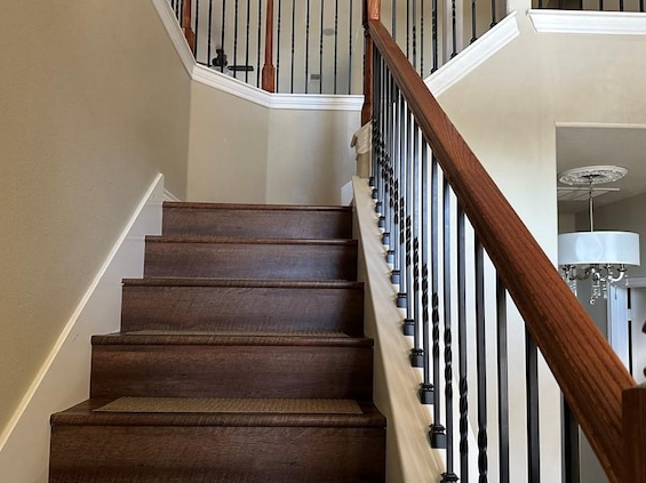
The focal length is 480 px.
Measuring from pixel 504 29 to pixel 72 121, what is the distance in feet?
6.94

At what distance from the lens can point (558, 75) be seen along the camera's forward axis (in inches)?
97.9

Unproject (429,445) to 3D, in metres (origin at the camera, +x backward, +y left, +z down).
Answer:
(-1.05, -0.23, 0.45)

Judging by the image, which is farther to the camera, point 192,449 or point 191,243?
point 191,243

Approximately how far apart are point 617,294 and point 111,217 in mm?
4447

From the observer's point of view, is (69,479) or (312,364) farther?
(312,364)

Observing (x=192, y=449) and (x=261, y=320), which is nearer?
(x=192, y=449)

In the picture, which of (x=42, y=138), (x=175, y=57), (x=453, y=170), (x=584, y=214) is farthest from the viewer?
(x=584, y=214)

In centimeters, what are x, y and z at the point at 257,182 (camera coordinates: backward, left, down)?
(-344, 47, -43)

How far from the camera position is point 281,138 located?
11.7 feet

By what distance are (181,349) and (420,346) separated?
0.70 m

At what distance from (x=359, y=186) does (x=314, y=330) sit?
2.38 feet

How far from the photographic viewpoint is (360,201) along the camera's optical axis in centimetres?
197

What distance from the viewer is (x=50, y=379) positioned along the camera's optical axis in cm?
117

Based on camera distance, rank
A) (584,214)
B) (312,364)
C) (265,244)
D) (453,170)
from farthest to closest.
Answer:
(584,214)
(265,244)
(312,364)
(453,170)

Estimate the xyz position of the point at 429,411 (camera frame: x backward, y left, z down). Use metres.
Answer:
(-1.13, -0.25, 0.40)

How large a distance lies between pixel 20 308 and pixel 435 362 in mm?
937

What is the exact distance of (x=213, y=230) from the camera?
2218 mm

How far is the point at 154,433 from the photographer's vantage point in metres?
1.19

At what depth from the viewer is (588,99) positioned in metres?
2.47

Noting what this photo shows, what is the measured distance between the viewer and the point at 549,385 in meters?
2.26

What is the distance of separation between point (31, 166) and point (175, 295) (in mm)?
704

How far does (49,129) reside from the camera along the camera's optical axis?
1.18m
